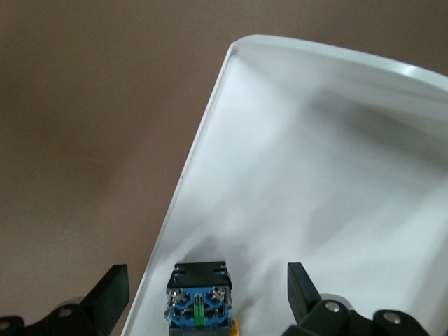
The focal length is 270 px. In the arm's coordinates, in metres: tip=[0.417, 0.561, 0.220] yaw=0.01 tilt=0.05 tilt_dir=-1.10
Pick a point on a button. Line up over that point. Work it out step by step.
Button: pixel (199, 294)
Where the gripper would land: (207, 267)
Error right in the image ≈ -0.005 m
Error up in the image ≈ -0.009 m
Image right, in the arm's axes = (cos(yaw), sin(yaw)) = (cos(0.01), sin(0.01)) = (1.000, 0.010)
Image up, in the arm's axes = (-sin(yaw), cos(yaw)) = (-0.010, 1.000)
Move = error right × image right + error up × image up = -0.005 × (1.000, 0.010) + (-0.009) × (-0.010, 1.000) = (-0.005, -0.009) m
Goal = tip + move = (0.417, 0.561) + (-0.005, -0.009) = (0.412, 0.552) m
Length of the move = √((-0.005)² + (-0.009)²) = 0.010 m
Already lined up (within 0.02 m)? 0.010 < 0.02, so yes
